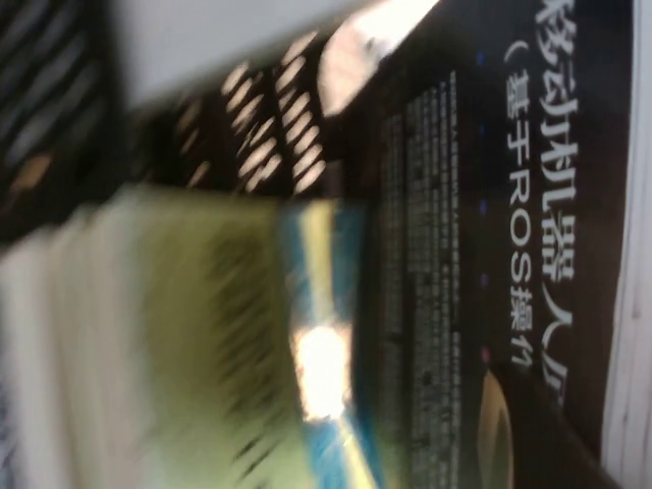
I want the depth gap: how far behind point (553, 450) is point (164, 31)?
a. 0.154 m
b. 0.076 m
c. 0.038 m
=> a
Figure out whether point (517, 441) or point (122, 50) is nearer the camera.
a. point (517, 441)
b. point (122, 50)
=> a
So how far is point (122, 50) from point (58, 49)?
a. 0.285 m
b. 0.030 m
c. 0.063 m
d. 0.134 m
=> b
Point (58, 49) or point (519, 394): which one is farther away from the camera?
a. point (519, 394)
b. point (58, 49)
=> b
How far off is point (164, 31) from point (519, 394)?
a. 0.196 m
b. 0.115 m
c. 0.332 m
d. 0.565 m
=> a
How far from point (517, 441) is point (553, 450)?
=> 0.005 m
